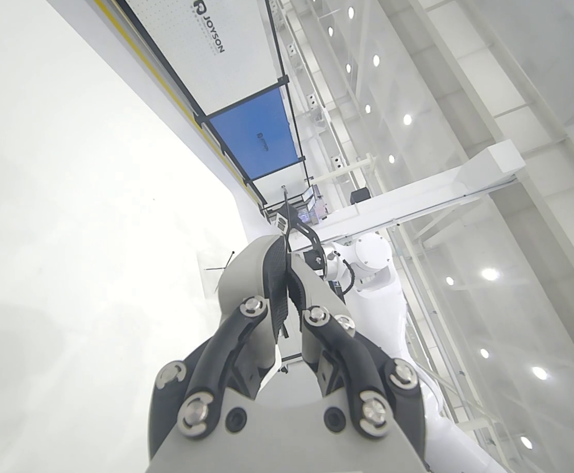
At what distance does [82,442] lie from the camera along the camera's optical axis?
0.160m

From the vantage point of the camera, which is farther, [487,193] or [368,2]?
[368,2]

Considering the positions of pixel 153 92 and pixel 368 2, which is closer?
pixel 153 92

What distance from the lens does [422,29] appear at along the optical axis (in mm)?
3533

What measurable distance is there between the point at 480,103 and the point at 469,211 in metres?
1.456

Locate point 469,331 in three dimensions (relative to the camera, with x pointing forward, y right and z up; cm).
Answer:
(386.5, 312.7, -163.0)

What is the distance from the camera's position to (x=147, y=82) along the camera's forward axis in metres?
1.792

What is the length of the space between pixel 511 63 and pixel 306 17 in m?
4.128

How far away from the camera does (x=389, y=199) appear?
3.400 m

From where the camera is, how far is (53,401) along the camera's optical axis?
0.155 metres

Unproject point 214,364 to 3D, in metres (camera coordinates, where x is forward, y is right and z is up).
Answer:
(0.068, -0.022, -0.039)

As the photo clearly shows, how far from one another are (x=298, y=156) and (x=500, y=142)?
2444 millimetres

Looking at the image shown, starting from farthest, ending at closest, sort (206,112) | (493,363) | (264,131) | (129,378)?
(493,363)
(264,131)
(206,112)
(129,378)

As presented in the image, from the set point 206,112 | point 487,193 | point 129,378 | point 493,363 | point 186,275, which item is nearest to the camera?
point 129,378

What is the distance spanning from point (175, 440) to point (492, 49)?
4.539 meters

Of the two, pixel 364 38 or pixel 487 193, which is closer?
pixel 487 193

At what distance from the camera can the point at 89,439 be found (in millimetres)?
165

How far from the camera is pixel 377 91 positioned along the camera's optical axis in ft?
14.581

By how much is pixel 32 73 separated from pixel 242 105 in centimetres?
248.1

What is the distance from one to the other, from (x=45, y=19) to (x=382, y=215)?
3.541m

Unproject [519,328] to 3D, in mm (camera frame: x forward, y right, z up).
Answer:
(3041, 3183, -1249)

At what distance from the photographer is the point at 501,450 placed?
3359 millimetres

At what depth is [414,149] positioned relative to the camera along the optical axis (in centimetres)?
406.9
